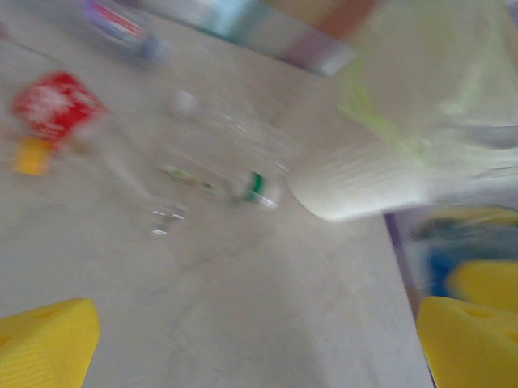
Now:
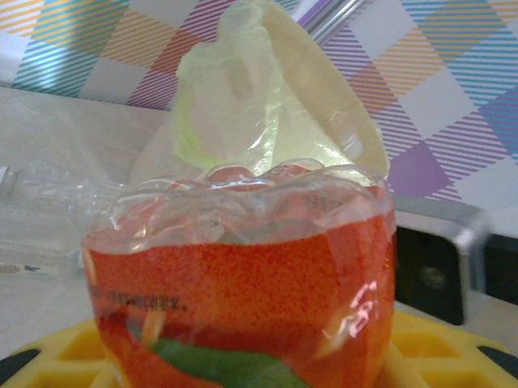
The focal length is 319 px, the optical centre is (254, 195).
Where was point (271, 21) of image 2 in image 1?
out of view
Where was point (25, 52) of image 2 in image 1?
out of view
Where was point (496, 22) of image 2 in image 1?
out of view
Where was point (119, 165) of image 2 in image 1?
[268, 114]
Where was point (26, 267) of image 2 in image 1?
[205, 183]
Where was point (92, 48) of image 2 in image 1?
out of view
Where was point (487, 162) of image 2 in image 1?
out of view
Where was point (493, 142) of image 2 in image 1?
out of view
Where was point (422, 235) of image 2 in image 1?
moved
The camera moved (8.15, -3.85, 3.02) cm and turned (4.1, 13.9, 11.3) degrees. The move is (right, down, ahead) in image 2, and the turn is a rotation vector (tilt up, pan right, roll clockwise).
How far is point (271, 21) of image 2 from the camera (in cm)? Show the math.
Same point in image 1: out of view, so can't triangulate
Estimated depth ≈ 42.2 cm
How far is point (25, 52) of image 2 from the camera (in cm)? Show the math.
Same point in image 1: out of view, so can't triangulate
Estimated depth ≈ 39.5 cm
